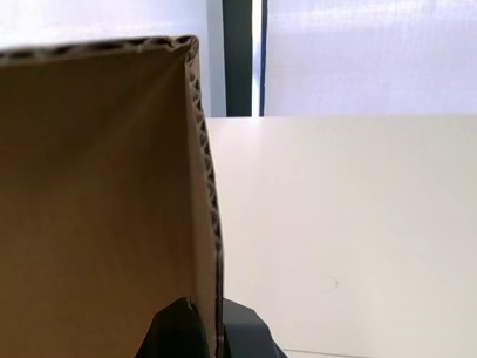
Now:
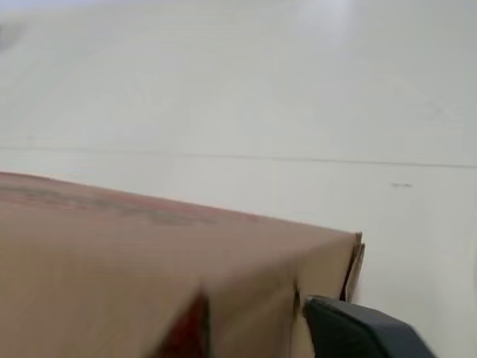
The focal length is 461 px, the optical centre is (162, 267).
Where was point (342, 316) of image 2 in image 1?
on the gripper
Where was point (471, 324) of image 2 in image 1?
out of view
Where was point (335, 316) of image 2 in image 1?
on the gripper
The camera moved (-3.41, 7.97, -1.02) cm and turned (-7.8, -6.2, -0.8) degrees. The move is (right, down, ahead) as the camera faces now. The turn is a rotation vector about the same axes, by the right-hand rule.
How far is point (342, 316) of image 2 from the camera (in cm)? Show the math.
Match in image 1: it moves with the camera, so can't triangulate
Depth ≈ 8.2 cm
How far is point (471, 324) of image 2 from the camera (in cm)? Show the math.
Match in image 1: out of view, so can't triangulate
Depth ≈ 21.5 cm
